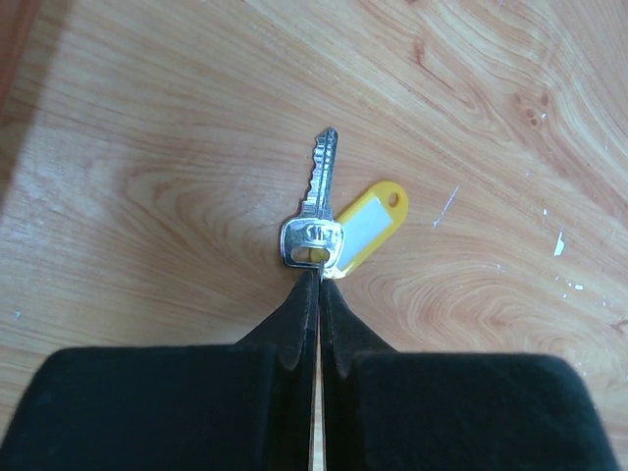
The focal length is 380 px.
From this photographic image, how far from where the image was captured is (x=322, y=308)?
10.9 cm

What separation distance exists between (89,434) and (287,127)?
117 millimetres

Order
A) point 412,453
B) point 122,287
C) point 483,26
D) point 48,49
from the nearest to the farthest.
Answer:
1. point 412,453
2. point 48,49
3. point 122,287
4. point 483,26

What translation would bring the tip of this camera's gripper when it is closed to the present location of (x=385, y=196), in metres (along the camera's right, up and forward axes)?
(0.027, 0.036, 0.007)

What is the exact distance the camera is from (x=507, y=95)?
172mm

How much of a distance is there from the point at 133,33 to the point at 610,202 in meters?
0.26

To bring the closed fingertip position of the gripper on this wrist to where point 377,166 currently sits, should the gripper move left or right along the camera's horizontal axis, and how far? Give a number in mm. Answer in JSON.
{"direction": "right", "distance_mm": 24}

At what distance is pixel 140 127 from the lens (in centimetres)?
11.4

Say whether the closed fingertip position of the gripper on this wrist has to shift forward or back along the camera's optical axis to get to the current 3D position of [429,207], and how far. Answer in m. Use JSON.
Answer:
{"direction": "forward", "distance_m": 0.021}

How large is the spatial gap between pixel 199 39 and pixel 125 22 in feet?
0.07

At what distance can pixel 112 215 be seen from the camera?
0.12 metres

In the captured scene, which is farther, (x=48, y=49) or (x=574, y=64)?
(x=574, y=64)

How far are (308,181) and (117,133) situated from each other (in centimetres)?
6.4

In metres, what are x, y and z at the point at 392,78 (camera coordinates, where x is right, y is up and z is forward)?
(0.028, 0.061, 0.146)

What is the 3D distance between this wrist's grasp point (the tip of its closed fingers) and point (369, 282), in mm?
28

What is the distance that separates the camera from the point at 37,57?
0.325ft

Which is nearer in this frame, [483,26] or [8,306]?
[8,306]

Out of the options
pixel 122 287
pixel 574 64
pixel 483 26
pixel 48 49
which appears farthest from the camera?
pixel 574 64

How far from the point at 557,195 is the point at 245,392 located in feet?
0.73

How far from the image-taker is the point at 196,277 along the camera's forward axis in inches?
5.26

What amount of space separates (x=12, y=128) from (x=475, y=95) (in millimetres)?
165

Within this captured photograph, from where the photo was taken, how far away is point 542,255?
21.4cm

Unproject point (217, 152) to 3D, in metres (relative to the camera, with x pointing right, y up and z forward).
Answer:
(-0.034, 0.028, 0.126)

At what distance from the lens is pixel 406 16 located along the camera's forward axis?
141mm

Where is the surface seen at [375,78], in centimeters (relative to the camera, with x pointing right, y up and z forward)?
(2.1, 6.0, 14.2)

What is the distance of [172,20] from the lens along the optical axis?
0.361 ft

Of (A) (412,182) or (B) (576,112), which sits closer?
(A) (412,182)
